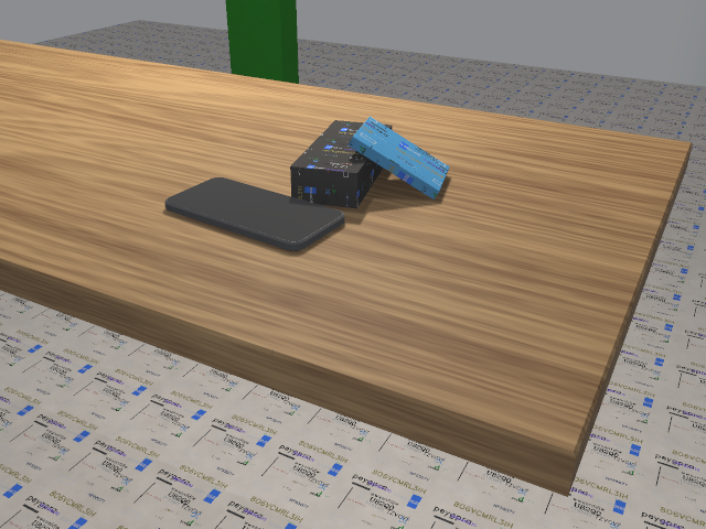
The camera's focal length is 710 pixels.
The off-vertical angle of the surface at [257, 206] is 90 deg.
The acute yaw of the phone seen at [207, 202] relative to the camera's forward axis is 56 deg.
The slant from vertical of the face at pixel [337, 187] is 0 deg.
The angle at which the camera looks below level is 29 deg.
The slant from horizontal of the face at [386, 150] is 28 deg.
